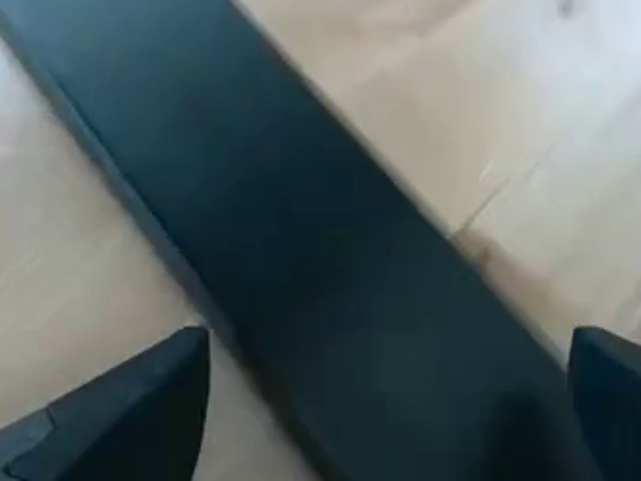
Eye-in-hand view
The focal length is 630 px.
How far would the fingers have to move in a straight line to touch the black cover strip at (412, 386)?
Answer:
0.5 inches
